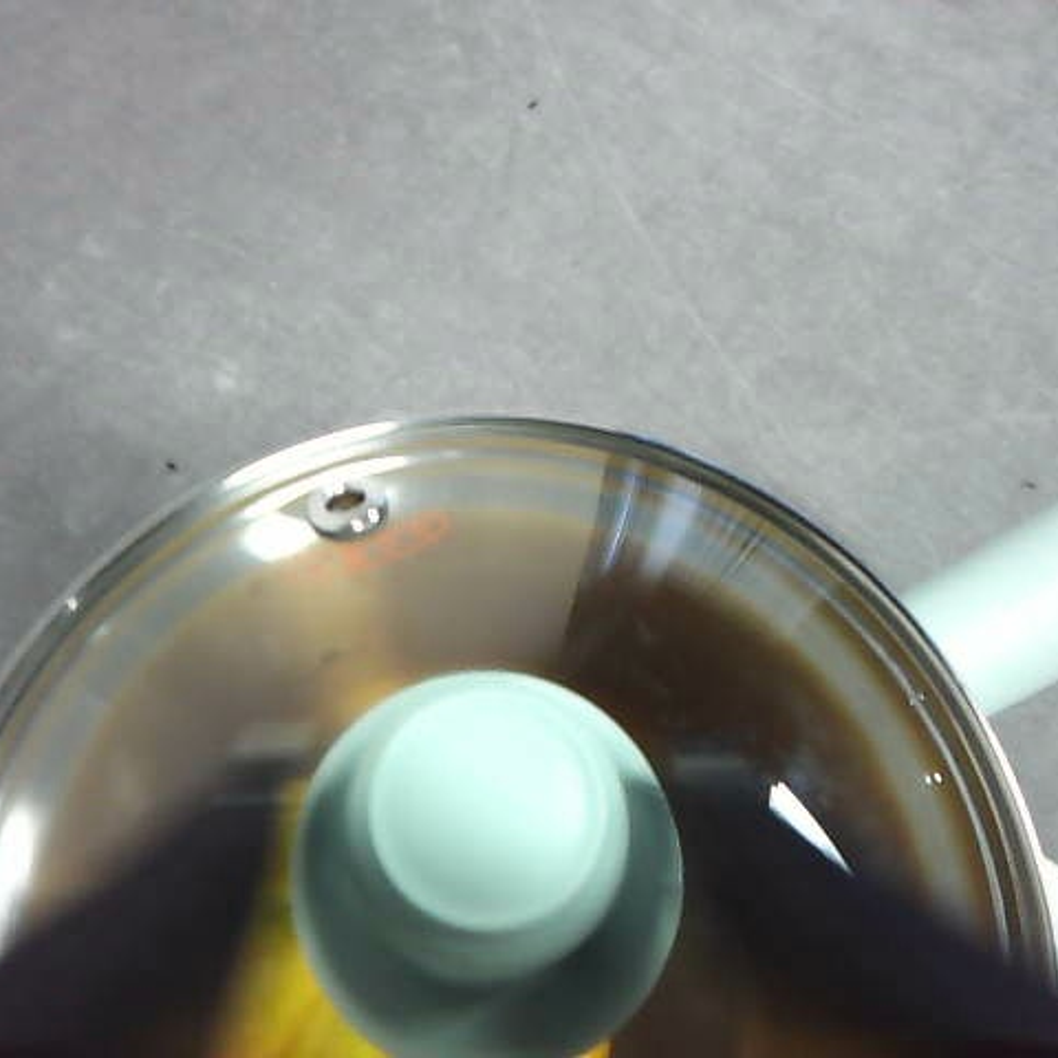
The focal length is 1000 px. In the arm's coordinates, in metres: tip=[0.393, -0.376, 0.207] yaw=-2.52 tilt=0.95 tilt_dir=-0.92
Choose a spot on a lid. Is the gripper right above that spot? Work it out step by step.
Lid: at (389, 556)
Where the gripper would land: (498, 770)
Offset right in the picture ≈ -0.020 m
Offset up in the picture ≈ 0.045 m
Picture right, in the arm's axes = (cos(yaw), sin(yaw)) = (cos(-2.52), sin(-2.52)) = (-0.813, -0.582)
Picture up, in the arm's axes = (-sin(yaw), cos(yaw)) = (0.582, -0.813)
Move = offset right × picture right + offset up × picture up = -0.020 × (-0.813, -0.582) + 0.045 × (0.582, -0.813) = (0.042, -0.025) m
Target = tip + move = (0.393, -0.376) + (0.042, -0.025) = (0.435, -0.401) m
Distance to move = √(0.042² + (-0.025)²) = 0.049 m
Lined up (within 0.02 m)? 0.049 ≥ 0.02, so no
